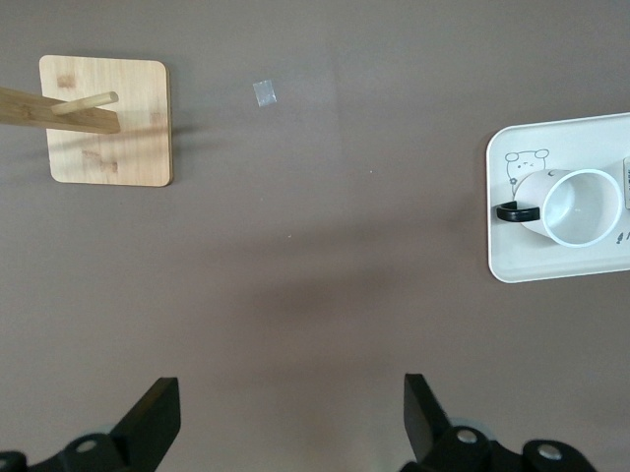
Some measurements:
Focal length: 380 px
fingertips to the handle seen at [508, 211], full move in tool frame pls
A) left by 24.6 centimeters, then down by 7.0 centimeters, then forward by 31.6 centimeters
B) right by 24.6 centimeters, then down by 7.0 centimeters, then forward by 31.6 centimeters
C) right by 24.6 centimeters, then up by 7.0 centimeters, then forward by 31.6 centimeters
D) left by 24.6 centimeters, then up by 7.0 centimeters, then forward by 31.6 centimeters
C) right by 24.6 centimeters, then up by 7.0 centimeters, then forward by 31.6 centimeters

